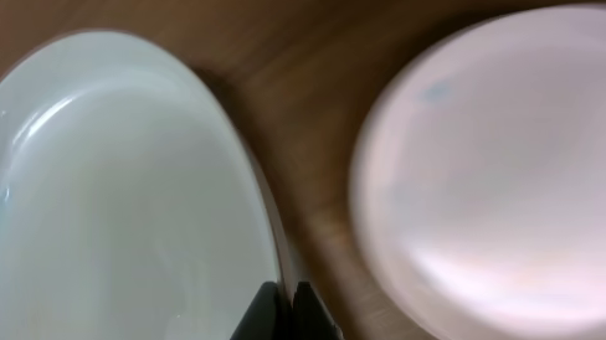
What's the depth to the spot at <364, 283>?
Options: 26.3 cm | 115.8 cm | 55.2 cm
26.3 cm
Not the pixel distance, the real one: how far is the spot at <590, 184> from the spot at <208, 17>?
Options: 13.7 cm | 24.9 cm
24.9 cm
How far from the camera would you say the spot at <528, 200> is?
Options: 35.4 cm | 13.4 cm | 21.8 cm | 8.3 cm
21.8 cm
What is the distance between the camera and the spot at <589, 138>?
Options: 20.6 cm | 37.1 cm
20.6 cm
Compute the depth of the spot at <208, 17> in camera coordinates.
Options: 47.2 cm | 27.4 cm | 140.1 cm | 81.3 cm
27.4 cm
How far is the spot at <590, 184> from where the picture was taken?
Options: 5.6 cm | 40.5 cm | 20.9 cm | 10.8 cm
20.9 cm
